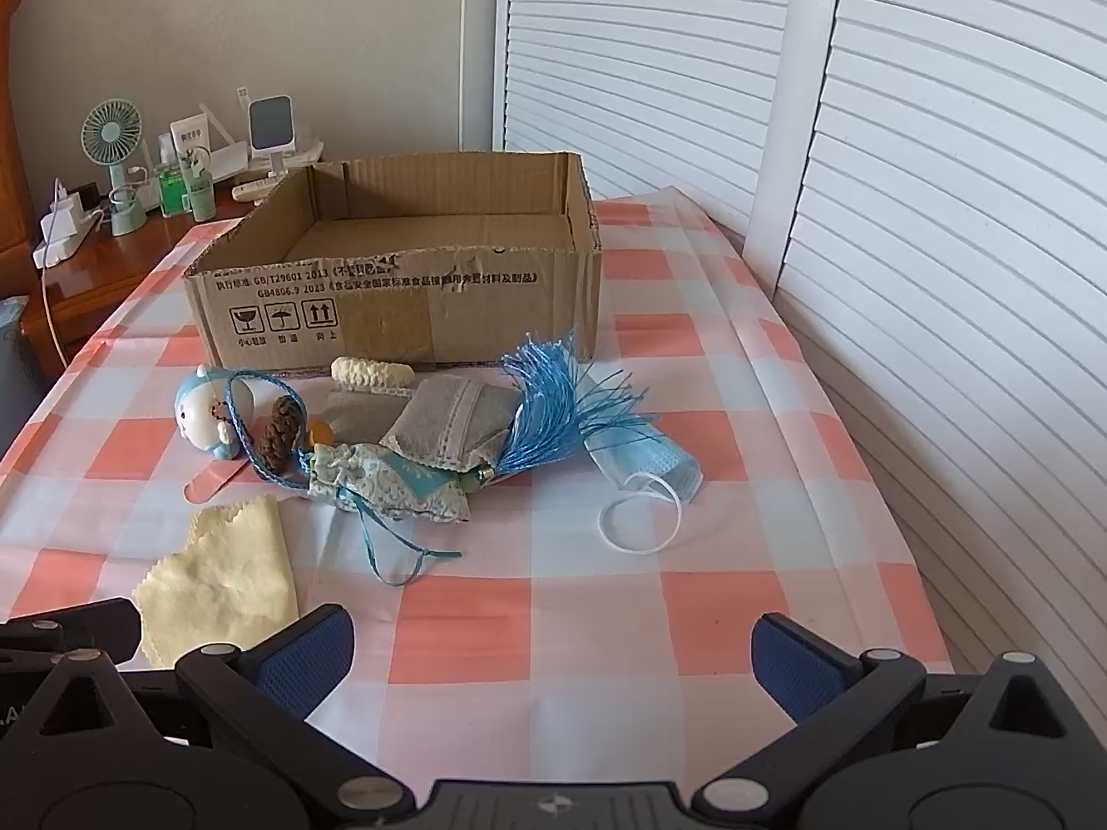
[request] Suppose the picture is rotated 270 degrees clockwise. Is the blue-and-white plush toy then in the bottom or top half?
[reply] Bottom
[request] A person stands in front of the camera, facing it. Which of their hands, left or right, is nearer to the blue-and-white plush toy?
[reply] Right
[request] Seen from the reverse side of a transparent slide of this photo, which side of the blue tassel is the patterned sachet @ (391, 482) on: left or right?
[reply] Right
[request] To keep a napkin apart from the yellow cloth @ (223, 580), which side of the photo, right or left, should it be placed on?
[reply] Right
